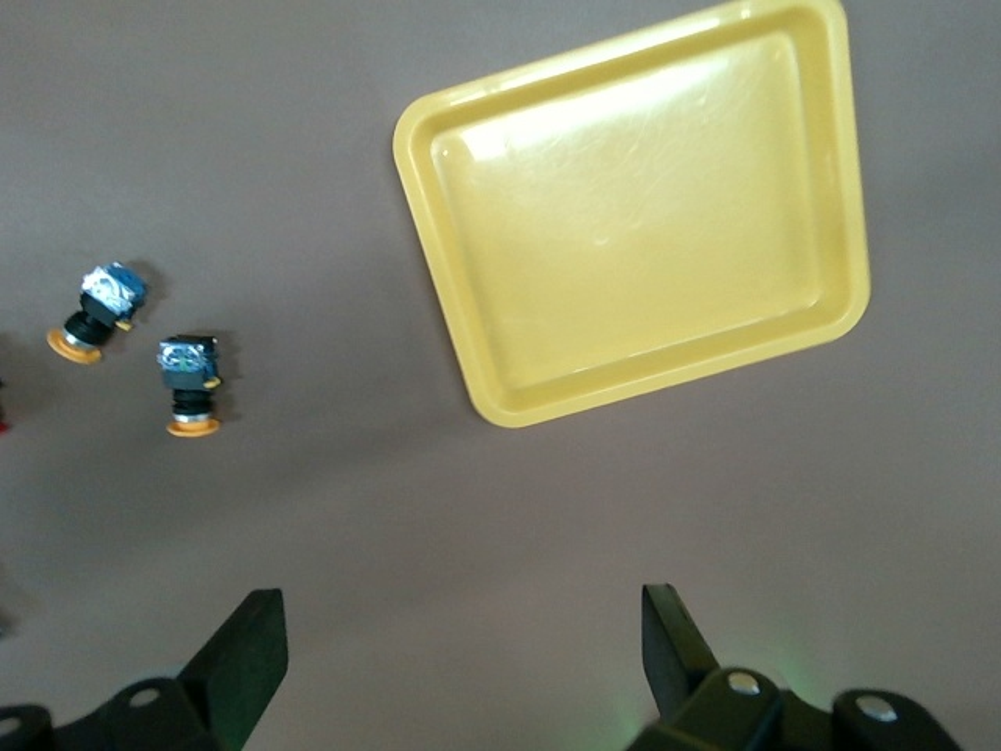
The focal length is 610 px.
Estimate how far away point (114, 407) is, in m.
0.519
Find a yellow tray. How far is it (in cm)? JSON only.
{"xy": [637, 202], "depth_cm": 48.2}
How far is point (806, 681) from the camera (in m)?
0.641
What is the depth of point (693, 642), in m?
0.119
